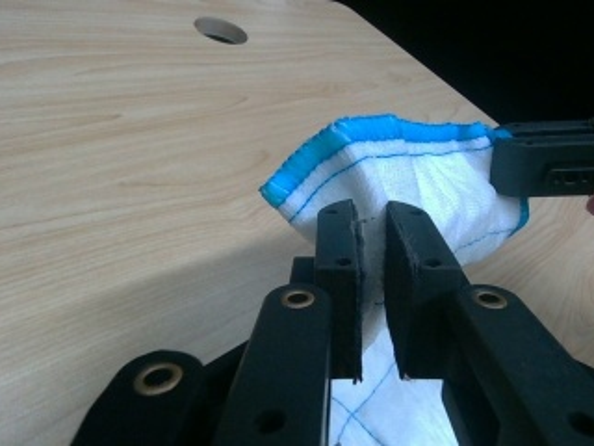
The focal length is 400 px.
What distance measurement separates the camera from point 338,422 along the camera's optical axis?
0.567 ft

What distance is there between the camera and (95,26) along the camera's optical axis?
1.068 ft

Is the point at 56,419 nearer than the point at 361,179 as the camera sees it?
No

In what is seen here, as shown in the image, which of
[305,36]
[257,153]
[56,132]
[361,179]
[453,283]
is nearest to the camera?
[453,283]

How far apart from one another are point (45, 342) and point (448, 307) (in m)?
0.16

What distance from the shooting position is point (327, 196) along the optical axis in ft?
0.33

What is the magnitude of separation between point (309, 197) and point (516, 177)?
3.80 inches

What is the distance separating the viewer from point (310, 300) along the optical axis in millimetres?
70

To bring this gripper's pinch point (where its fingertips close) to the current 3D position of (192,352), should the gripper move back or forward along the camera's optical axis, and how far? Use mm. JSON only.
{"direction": "forward", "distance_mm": 64}

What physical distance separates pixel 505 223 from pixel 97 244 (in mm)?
184

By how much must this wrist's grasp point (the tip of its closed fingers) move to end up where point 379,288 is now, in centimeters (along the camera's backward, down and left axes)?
(1.3, 0.9, -0.1)

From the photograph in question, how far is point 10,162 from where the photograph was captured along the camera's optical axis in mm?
216

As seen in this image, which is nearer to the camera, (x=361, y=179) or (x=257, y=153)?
(x=361, y=179)

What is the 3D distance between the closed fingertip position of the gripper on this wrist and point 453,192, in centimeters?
3.6

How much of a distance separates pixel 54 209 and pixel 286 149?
149mm

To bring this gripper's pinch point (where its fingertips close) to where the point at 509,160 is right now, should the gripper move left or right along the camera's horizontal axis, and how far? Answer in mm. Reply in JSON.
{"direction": "right", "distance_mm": 62}

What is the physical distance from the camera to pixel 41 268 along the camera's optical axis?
183 millimetres

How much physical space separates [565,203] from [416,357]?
15.42 inches

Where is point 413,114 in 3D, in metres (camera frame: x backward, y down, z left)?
(-0.401, -0.110, -0.118)

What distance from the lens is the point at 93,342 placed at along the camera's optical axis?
0.551 ft

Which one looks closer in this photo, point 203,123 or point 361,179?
point 361,179

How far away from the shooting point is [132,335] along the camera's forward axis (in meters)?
0.17

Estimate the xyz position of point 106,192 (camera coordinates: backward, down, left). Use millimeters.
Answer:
(-221, -16, 99)

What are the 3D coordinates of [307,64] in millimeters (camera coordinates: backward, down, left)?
(-398, -157, -11)

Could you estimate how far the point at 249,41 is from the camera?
39.3cm

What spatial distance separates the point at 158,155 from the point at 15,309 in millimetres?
115

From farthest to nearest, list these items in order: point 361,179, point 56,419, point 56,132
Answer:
point 56,132
point 56,419
point 361,179
